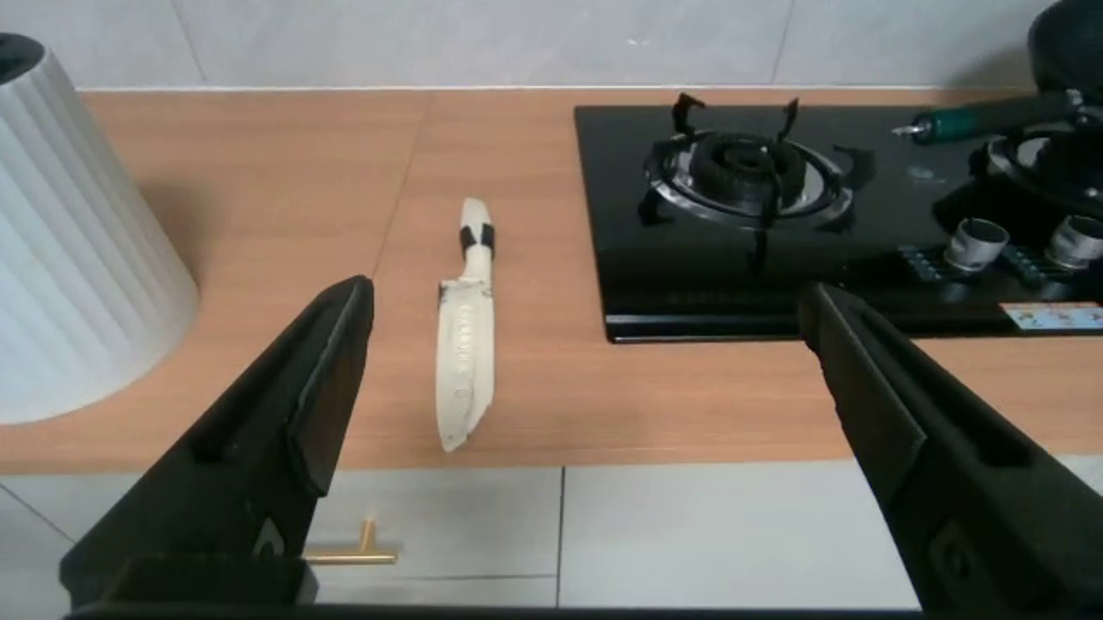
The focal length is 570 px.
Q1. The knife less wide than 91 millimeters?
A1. Yes

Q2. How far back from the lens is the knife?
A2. 416 millimeters

